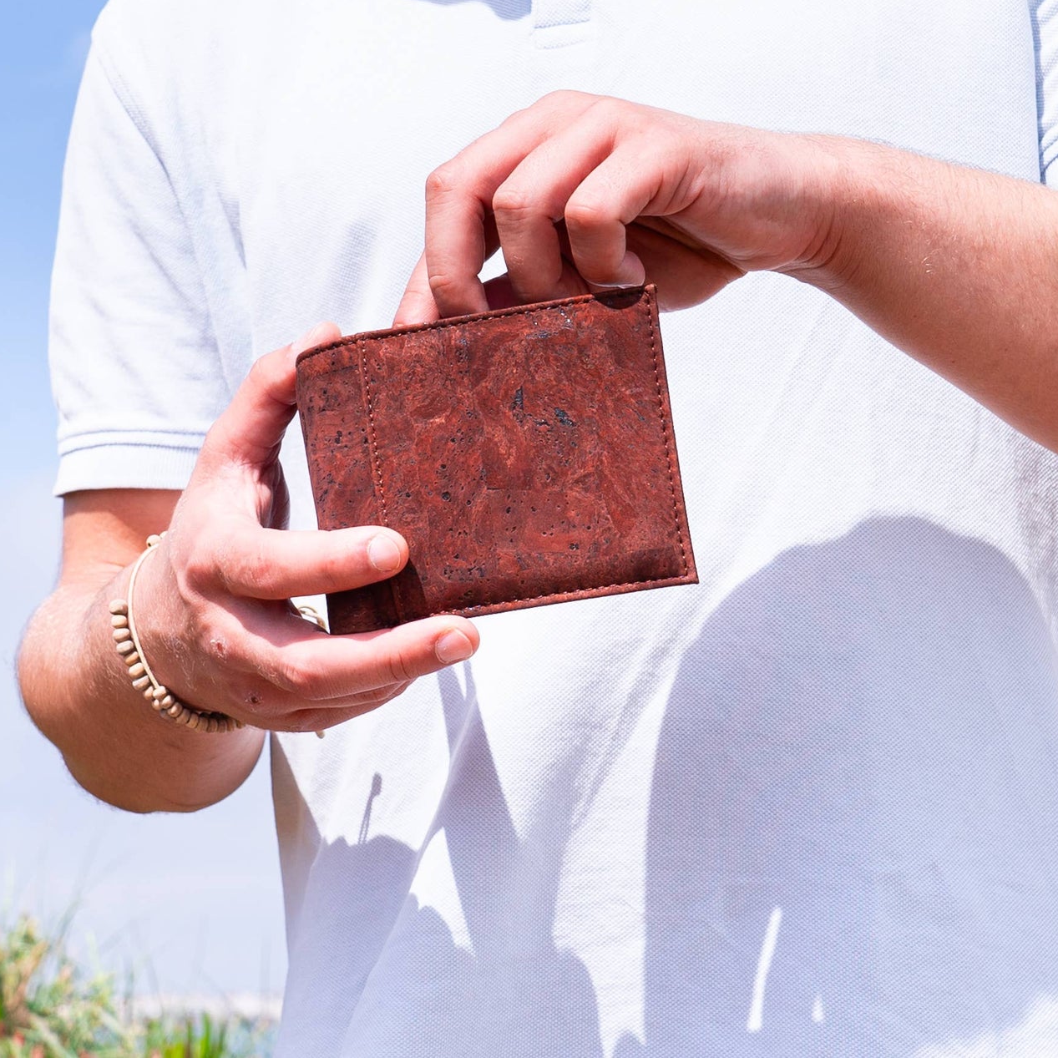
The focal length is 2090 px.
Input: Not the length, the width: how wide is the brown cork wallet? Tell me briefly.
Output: I'd say 10.7 centimeters.
